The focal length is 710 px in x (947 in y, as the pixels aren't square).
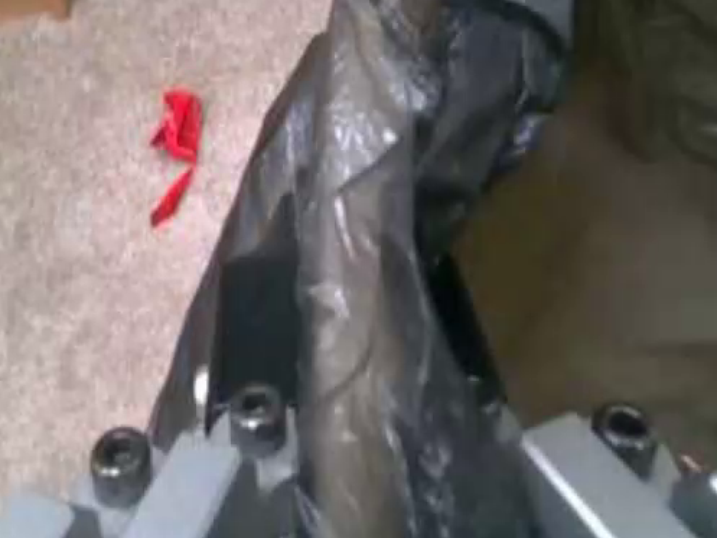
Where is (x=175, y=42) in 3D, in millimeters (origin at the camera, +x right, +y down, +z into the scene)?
(-166, -153, 615)

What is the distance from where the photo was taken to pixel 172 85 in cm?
59.5

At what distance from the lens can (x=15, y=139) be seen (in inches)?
22.42

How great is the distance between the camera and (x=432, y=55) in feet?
0.428

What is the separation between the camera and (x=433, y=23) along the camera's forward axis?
0.131 metres

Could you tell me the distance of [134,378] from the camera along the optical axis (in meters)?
0.480

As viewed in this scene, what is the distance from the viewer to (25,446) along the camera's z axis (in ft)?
1.495

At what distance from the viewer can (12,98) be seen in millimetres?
590

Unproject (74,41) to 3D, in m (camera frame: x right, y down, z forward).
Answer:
(-0.265, -0.159, 0.620)

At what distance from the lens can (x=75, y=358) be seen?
19.03 inches

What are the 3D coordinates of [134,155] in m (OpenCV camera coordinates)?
(-0.184, -0.070, 0.560)

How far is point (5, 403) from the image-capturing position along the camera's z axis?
46.8 cm
